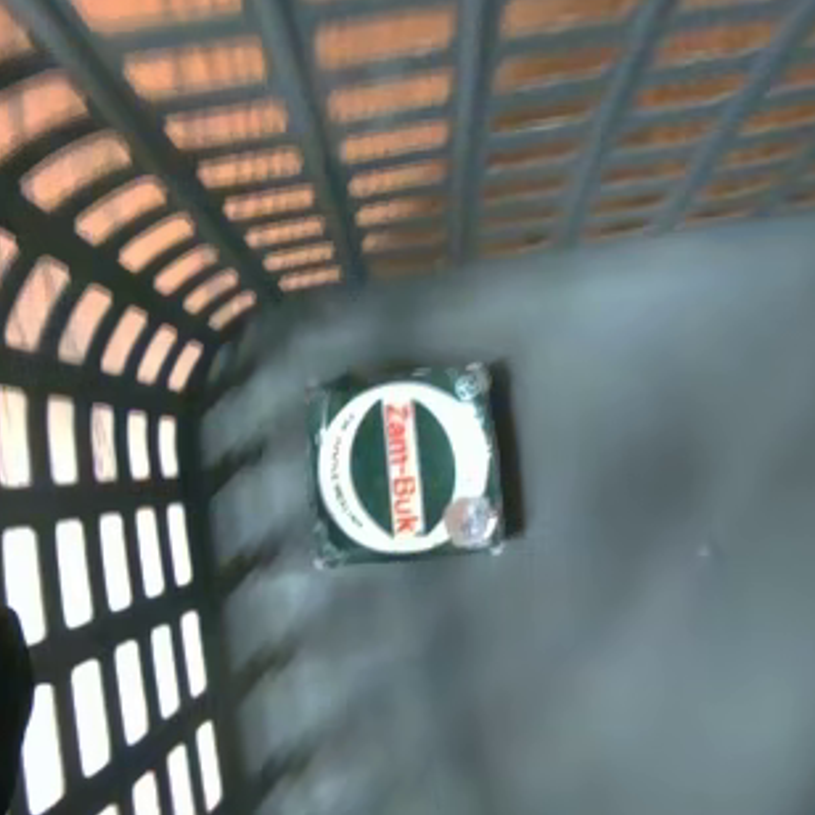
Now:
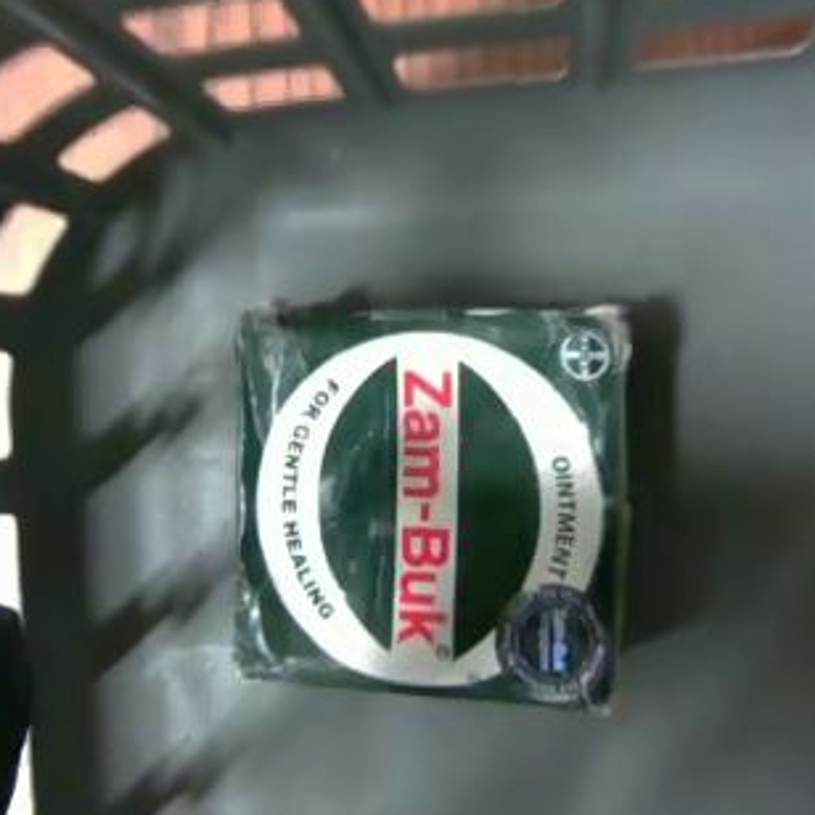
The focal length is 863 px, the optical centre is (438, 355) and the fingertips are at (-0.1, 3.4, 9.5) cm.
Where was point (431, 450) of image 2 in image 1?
[401, 440]
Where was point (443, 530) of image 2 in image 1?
[411, 477]
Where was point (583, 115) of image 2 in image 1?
[452, 282]
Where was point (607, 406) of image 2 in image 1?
[481, 408]
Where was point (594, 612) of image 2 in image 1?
[487, 503]
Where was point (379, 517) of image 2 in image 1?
[380, 476]
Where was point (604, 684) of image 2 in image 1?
[496, 536]
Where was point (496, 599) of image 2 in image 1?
[441, 505]
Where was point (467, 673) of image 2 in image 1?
[432, 542]
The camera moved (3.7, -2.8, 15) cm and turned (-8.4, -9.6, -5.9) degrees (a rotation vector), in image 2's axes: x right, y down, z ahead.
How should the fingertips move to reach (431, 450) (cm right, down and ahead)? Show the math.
Match in image 1: (401, 440)
Lens distortion: small
With the camera's turn undone = (401, 440) rotated by (8.4, 9.6, 5.9) degrees = (544, 316)
Parallax in y = 316 − 450 = -134 px
Pixels from centre = 316 − 355 = -39 px
Depth = (focal length × move down − pixels from centre × move ahead) ÷ parallax = (863 × (-2.8) − (-39) × 15) ÷ (-134) = (-2416.4 − (-585)) ÷ (-134) = -1831.4 ÷ (-134) = 13.7 cm
Right of the camera = (x − centre x) × depth ÷ focal length = (431 − 438) × 13.7 ÷ 863 = -0.1 cm
Down from the camera = (y − centre y) × depth ÷ focal length = (450 − 355) × 13.7 ÷ 863 = 1.5 cm
Offset = (right, down, depth) − fingertips = (-0.1, 1.5, 13.7) − (-0.1, 3.4, 9.5) = (0.0, -1.9, 4.2) cm
Between the fingers? no
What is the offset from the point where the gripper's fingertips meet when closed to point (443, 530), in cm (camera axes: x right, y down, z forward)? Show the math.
Match in image 1: (411, 477)
Lens distortion: small
With the camera's turn undone = (411, 477) rotated by (8.4, 9.6, 5.9) degrees = (550, 354)
Parallax in y = 354 − 530 = -176 px
Pixels from centre = 354 − 355 = -1 px
Depth = (focal length × move down − pixels from centre × move ahead) ÷ parallax = (863 × (-2.8) − (-1) × 15) ÷ (-176) = (-2416.4 − (-15)) ÷ (-176) = -2401.4 ÷ (-176) = 13.6 cm
Right of the camera = (x − centre x) × depth ÷ focal length = (443 − 438) × 13.6 ÷ 863 = 0.1 cm
Down from the camera = (y − centre y) × depth ÷ focal length = (530 − 355) × 13.6 ÷ 863 = 2.8 cm
Offset = (right, down, depth) − fingertips = (0.1, 2.8, 13.6) − (-0.1, 3.4, 9.5) = (0.2, -0.6, 4.1) cm
Between the fingers? no
